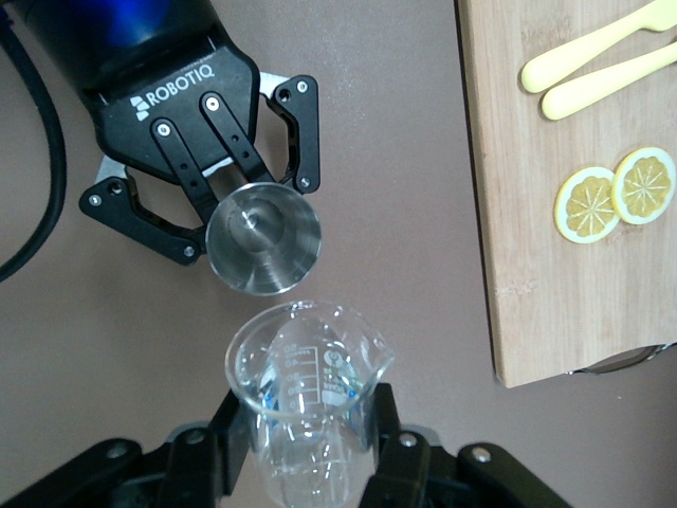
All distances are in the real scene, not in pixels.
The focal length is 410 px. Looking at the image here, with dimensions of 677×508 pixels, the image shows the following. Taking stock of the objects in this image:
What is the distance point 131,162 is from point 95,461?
4.04 inches

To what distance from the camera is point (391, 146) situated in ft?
0.973

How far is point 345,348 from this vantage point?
6.33 inches

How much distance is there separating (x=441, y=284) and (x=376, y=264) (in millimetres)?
58

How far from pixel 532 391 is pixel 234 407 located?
12.97 inches

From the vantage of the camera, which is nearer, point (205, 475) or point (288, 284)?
point (205, 475)

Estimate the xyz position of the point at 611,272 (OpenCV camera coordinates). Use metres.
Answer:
(0.223, 0.014, 0.334)

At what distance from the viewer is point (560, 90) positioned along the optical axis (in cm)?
27.8

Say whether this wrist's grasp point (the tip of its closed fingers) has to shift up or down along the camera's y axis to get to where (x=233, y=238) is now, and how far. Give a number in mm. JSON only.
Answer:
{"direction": "up", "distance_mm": 66}

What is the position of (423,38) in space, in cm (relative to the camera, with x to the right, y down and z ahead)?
(5.7, -14.9, 27.9)

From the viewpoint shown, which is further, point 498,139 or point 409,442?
point 498,139

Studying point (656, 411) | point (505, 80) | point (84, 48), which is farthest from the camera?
point (656, 411)

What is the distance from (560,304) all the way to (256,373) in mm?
283

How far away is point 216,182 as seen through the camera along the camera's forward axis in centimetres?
27.2

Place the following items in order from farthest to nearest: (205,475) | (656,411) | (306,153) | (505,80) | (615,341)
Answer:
(656,411), (615,341), (505,80), (306,153), (205,475)

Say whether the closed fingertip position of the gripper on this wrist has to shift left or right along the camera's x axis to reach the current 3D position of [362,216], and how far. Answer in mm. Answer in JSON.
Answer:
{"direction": "right", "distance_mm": 27}

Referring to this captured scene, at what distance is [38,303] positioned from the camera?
29.1 cm

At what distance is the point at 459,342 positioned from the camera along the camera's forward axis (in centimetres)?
35.0

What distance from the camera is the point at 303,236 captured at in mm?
146

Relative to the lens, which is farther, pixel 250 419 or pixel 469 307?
pixel 469 307

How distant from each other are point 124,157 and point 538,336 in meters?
0.328

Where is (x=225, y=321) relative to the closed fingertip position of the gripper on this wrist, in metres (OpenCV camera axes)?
(-0.078, -0.009, 0.151)

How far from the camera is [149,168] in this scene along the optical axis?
156 mm

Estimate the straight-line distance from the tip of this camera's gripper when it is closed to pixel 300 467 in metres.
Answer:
0.025

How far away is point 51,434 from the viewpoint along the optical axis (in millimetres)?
320

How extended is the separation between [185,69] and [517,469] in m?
0.165

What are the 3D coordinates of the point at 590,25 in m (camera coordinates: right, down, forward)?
(0.169, -0.156, 0.275)
